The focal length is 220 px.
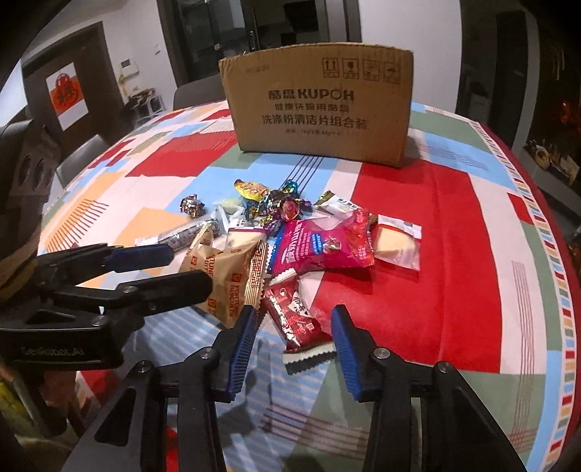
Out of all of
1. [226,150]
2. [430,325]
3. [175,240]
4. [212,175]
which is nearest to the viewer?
[430,325]

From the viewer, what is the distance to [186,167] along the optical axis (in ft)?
1.035

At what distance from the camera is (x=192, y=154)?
0.348m

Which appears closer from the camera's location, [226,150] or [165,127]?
[226,150]

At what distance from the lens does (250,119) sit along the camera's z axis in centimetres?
26.0

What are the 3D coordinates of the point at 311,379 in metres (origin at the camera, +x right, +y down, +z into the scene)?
(0.010, 0.078, 0.119)

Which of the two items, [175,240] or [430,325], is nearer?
[430,325]

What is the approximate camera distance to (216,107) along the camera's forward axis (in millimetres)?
610

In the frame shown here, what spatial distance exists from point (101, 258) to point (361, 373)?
0.173 metres

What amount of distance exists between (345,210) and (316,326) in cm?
10.8

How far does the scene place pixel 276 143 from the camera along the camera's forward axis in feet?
0.927

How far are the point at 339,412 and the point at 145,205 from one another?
1.086ft

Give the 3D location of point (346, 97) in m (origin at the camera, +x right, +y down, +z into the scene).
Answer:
(0.057, -0.165, 0.196)

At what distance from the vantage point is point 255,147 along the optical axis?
29.9 cm

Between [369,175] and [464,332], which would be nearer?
[464,332]

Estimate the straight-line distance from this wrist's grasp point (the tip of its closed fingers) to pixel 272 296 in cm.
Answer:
1.9

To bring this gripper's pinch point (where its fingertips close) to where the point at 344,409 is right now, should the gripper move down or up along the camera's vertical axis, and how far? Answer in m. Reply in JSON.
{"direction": "down", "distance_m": 0.056}

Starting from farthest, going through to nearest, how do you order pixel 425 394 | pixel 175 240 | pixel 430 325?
pixel 175 240 > pixel 430 325 > pixel 425 394

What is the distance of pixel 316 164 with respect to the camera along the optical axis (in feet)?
0.869

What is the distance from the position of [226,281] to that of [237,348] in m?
0.059

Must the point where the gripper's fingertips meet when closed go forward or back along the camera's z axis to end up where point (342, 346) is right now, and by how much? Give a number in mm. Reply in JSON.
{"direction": "back", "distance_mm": 39}

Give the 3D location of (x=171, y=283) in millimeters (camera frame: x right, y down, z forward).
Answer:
(-59, 16, 97)

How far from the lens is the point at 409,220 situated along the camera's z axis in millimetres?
189

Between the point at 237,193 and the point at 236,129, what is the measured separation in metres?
0.114

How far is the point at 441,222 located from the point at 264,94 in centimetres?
24.5

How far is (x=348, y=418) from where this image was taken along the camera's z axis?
10.0 centimetres

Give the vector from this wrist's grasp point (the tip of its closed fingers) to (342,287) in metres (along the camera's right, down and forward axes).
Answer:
(0.034, -0.009, 0.027)
